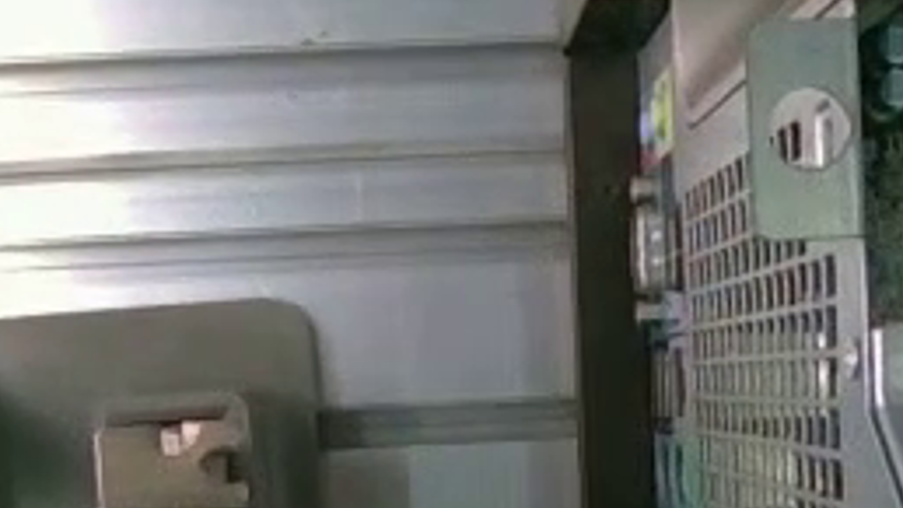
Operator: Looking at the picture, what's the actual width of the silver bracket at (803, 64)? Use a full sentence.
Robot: The physical width of the silver bracket at (803, 64) comes out to 0.012 m.
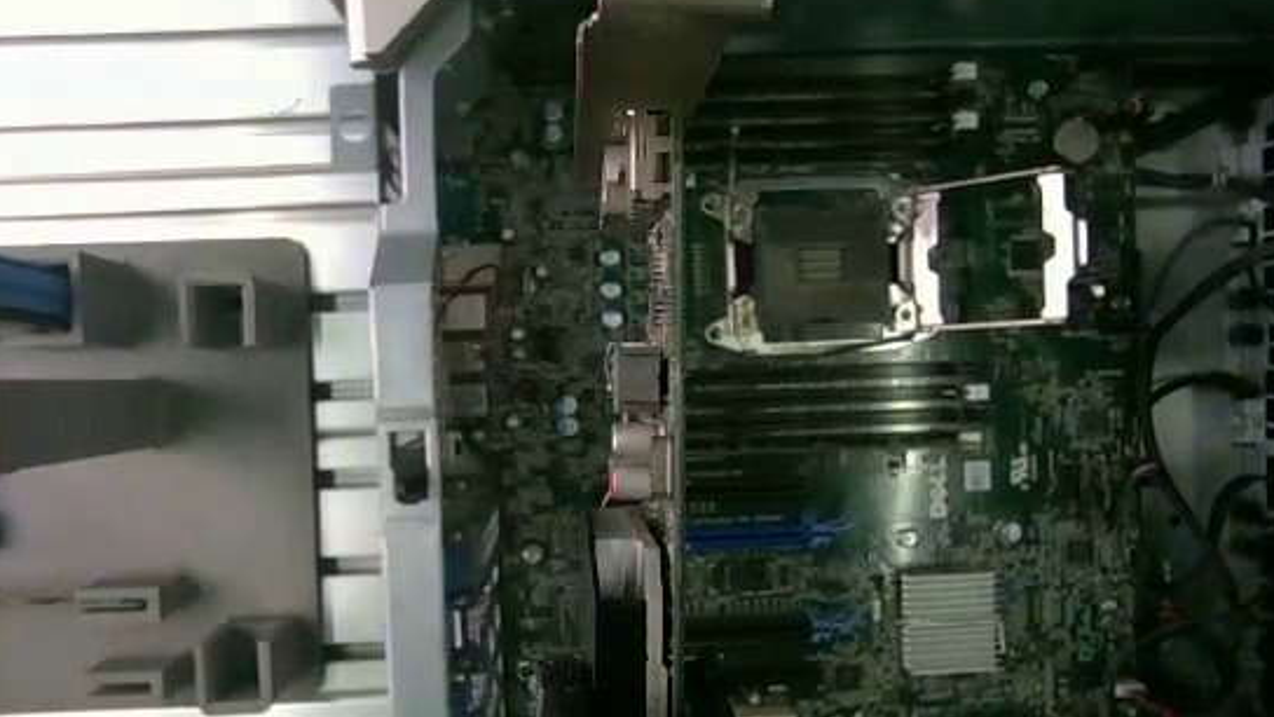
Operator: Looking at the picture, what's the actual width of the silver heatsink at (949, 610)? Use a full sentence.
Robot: The physical width of the silver heatsink at (949, 610) comes out to 0.043 m.
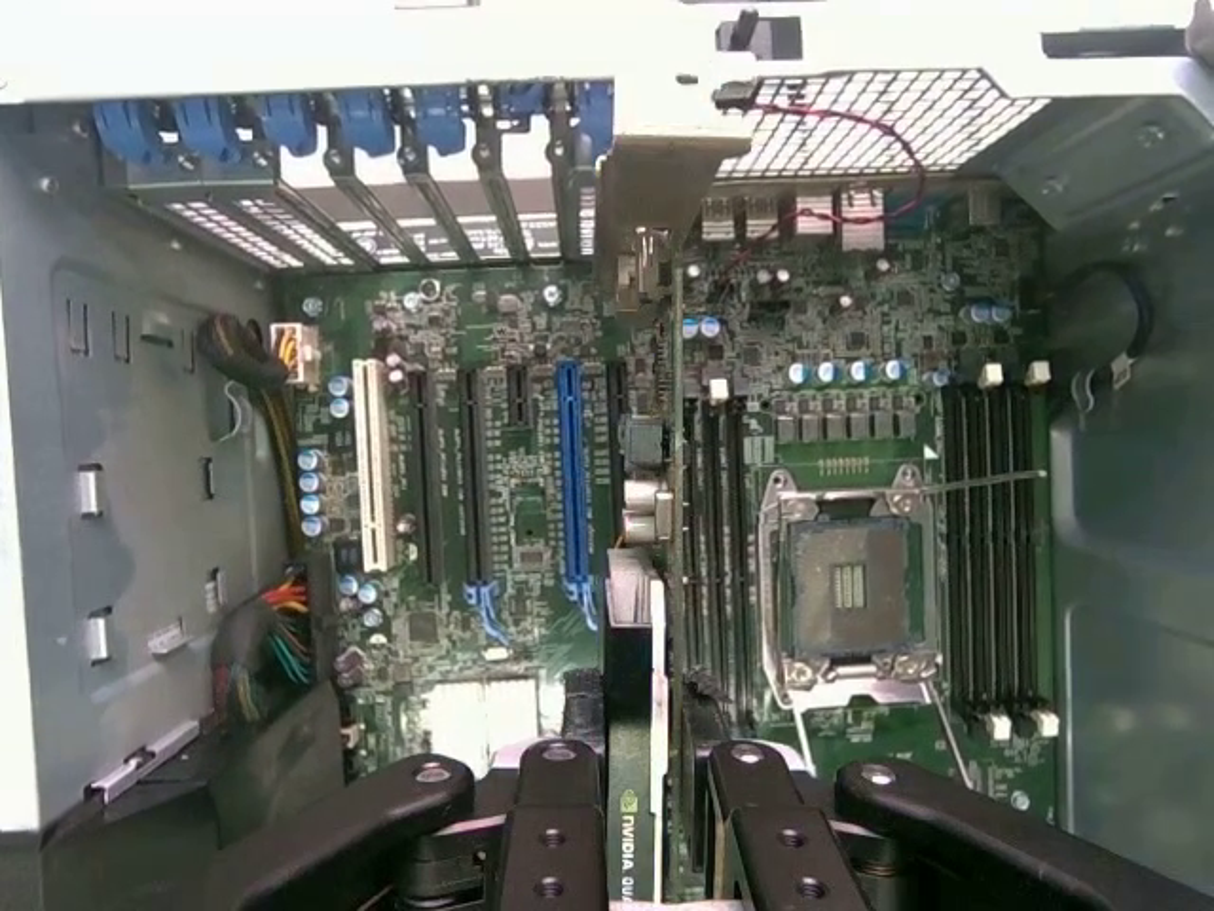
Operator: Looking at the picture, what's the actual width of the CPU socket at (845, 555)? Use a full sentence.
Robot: The physical width of the CPU socket at (845, 555) comes out to 0.076 m.
